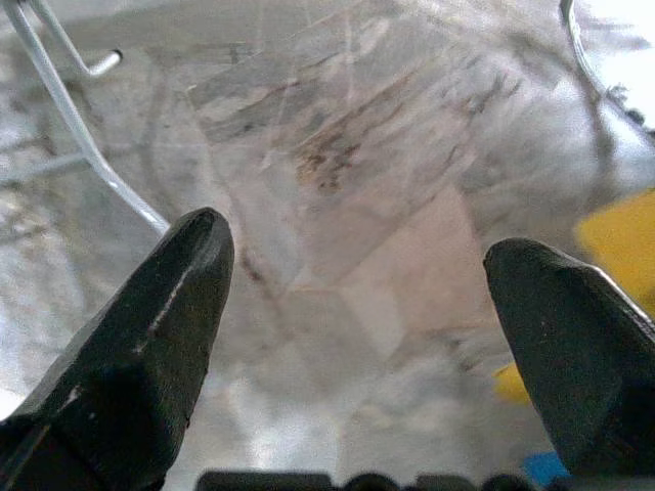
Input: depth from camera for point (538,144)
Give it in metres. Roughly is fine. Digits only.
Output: 1.03
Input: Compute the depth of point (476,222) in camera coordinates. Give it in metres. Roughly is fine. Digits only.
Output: 0.91
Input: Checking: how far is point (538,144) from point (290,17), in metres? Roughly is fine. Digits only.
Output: 0.74
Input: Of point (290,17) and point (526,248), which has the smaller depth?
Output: point (526,248)
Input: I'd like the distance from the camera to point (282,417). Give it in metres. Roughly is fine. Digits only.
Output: 0.68
